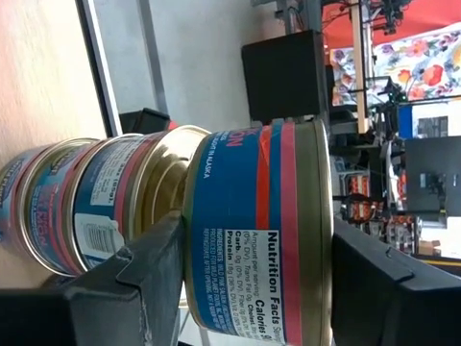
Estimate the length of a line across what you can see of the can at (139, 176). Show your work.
True size: about 7.3 cm
Opposite edges: (72, 224), (205, 131)
Apparent size = sqrt((205 - 72)^2 + (224 - 131)^2) = 162 px
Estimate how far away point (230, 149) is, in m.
0.10
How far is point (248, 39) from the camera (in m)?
2.57
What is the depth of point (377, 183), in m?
2.85
